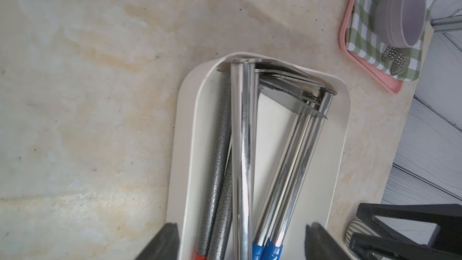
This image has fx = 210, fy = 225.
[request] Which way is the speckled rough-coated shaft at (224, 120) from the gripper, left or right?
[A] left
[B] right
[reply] A
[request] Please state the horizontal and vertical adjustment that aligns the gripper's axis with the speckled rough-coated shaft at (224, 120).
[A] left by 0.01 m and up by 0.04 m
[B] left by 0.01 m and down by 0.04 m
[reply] B
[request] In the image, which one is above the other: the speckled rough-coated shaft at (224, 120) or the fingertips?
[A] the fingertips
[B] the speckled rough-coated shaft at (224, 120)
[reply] B
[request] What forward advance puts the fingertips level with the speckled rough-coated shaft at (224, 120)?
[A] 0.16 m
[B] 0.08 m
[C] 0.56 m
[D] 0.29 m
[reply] A
